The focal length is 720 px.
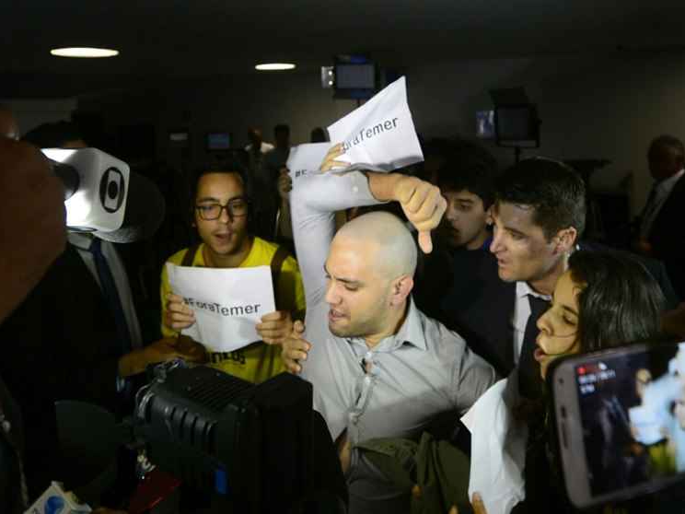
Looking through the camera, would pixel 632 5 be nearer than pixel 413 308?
No

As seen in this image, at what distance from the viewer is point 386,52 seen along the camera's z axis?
6.24 metres

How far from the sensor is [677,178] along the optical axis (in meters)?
4.67

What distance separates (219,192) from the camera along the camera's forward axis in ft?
6.70

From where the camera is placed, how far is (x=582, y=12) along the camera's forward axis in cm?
427

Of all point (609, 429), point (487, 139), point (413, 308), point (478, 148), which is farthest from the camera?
point (487, 139)

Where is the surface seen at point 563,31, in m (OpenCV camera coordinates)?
(1.63, -1.66, 5.27)

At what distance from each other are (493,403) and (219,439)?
0.69 metres

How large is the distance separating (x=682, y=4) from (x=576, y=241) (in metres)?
2.77

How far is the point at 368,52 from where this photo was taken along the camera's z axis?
569 centimetres

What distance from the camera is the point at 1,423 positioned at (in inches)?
25.6

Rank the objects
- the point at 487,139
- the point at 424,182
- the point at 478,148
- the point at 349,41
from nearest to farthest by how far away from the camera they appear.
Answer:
1. the point at 424,182
2. the point at 478,148
3. the point at 349,41
4. the point at 487,139

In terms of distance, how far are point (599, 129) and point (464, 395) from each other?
6.75 metres

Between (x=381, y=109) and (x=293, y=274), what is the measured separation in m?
0.72

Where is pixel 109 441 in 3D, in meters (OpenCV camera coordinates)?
(-0.29, 0.23, 0.89)

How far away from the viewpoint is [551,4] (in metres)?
3.87

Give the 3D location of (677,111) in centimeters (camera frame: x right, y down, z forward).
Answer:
(336, -146, 718)

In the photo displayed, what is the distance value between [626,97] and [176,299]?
6747 mm

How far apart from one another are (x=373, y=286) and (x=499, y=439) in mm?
435

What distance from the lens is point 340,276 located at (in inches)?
60.2

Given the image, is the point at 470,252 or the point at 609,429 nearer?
the point at 609,429

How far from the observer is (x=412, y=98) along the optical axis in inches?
345

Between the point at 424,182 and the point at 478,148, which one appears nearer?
the point at 424,182
